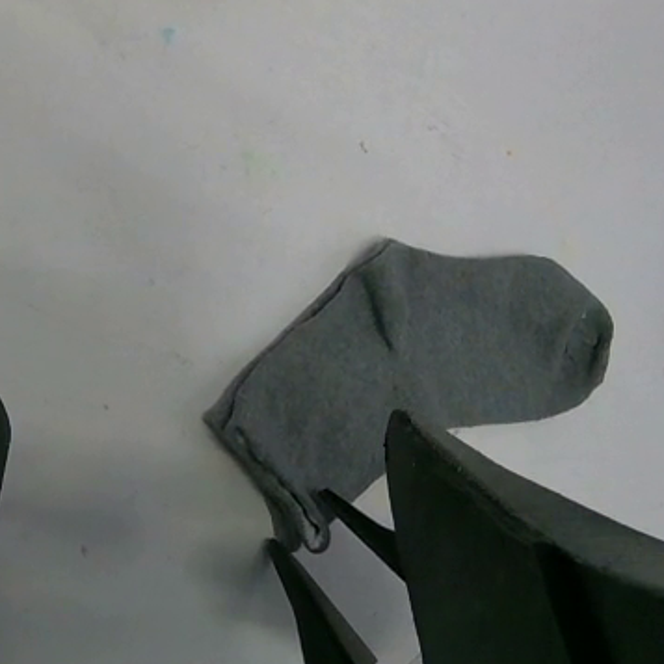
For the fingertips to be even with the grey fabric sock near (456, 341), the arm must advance 14.9cm.
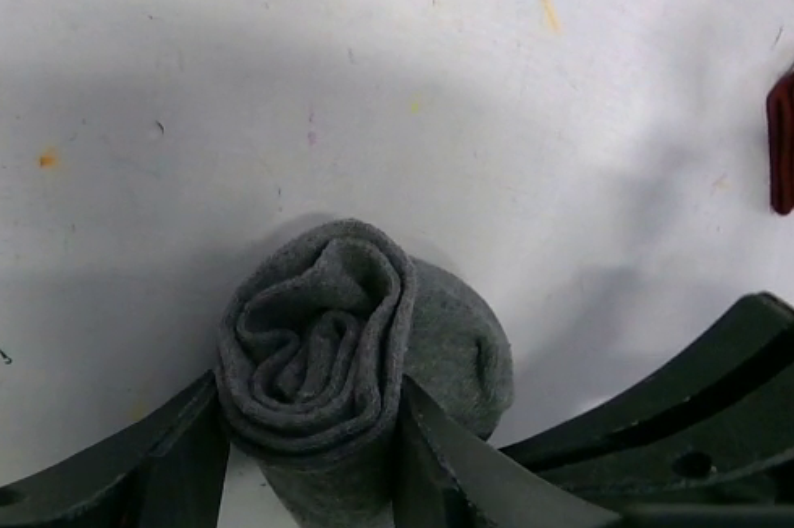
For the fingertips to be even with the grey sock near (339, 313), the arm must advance 0.6cm.
